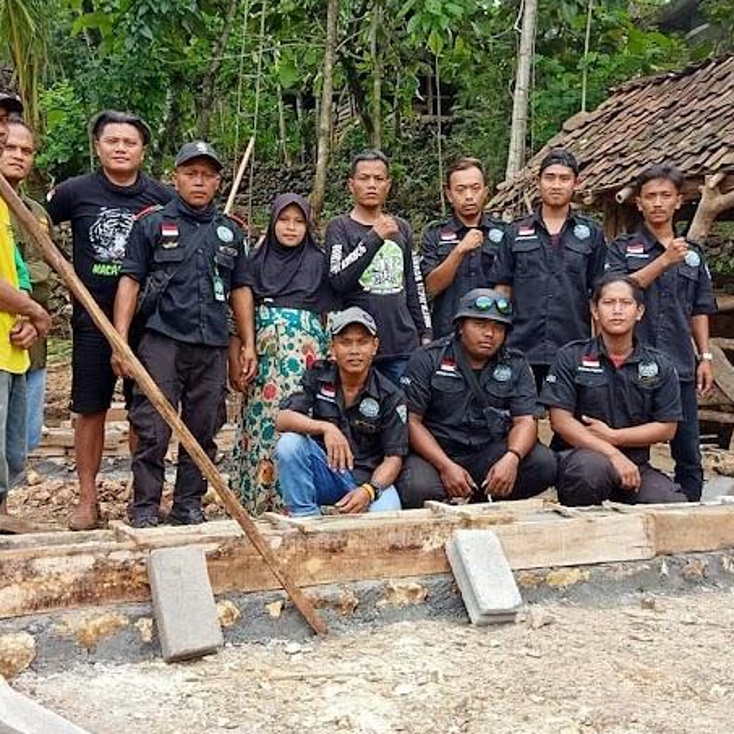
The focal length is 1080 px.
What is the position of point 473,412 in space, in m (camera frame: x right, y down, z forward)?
(0.50, 0.21, 5.06)

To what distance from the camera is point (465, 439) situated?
5104 millimetres

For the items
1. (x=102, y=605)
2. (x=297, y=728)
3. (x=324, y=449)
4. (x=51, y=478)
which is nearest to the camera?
(x=297, y=728)

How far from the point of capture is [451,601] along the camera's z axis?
4191 millimetres

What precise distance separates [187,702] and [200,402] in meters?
1.93

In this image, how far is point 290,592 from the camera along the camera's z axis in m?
3.77

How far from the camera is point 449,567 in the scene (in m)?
4.25

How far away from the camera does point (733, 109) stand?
8706 mm

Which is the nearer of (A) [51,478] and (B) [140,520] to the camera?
(B) [140,520]

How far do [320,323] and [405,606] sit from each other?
164 cm

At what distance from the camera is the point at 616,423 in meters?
5.19

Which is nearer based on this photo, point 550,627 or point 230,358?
point 550,627

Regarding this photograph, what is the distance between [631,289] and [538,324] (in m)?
0.63

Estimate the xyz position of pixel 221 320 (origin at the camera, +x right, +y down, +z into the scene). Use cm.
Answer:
(-66, -21, 489)

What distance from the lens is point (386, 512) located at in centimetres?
442

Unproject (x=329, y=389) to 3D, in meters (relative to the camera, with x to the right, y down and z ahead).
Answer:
(-0.17, 0.10, 4.87)

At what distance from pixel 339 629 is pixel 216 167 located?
217 centimetres

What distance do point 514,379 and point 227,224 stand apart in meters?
1.52

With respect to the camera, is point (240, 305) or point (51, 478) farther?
point (51, 478)

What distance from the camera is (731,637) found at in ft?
12.9

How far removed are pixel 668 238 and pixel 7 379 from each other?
342 cm

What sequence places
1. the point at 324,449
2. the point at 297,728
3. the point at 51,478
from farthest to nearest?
1. the point at 51,478
2. the point at 324,449
3. the point at 297,728

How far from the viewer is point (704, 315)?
5.83 metres
